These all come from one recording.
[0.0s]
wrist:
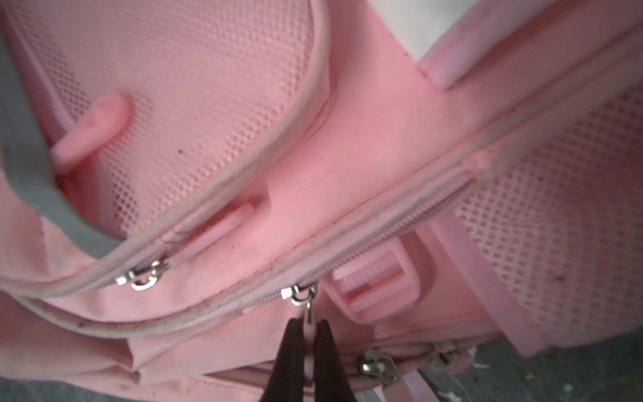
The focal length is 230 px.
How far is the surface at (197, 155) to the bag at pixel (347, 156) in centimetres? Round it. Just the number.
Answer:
4
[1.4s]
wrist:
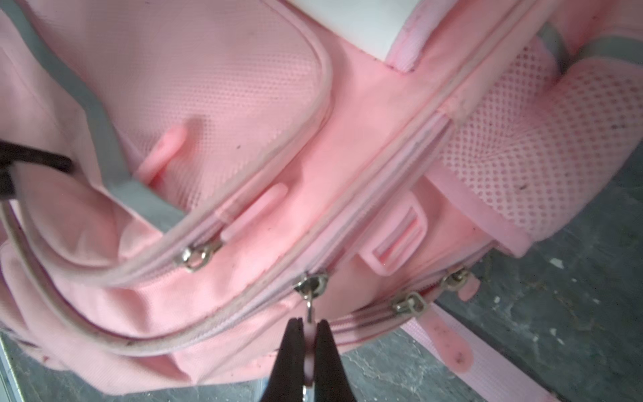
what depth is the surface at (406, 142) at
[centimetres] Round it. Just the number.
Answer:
7
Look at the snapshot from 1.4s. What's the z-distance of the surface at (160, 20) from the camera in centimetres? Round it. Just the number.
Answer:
11
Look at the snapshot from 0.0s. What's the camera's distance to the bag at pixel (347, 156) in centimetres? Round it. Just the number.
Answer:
7
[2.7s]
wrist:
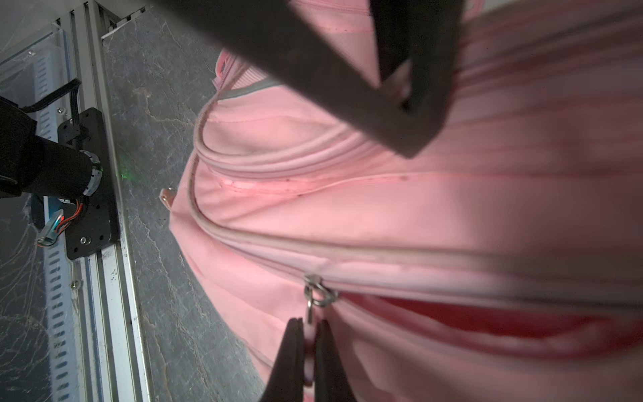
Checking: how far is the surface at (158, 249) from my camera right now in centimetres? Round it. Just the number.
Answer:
28
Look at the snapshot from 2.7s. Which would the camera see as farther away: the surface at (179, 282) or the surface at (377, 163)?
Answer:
surface at (179, 282)
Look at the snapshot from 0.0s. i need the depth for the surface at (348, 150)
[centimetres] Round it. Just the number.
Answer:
7
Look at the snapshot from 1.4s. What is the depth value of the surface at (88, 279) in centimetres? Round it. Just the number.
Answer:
8
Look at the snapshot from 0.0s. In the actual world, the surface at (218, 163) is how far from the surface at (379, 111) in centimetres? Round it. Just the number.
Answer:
5
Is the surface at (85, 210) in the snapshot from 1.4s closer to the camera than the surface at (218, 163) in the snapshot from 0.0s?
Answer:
no
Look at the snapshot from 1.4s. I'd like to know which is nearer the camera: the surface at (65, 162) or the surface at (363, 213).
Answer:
surface at (363, 213)
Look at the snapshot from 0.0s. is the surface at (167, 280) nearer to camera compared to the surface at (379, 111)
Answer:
no
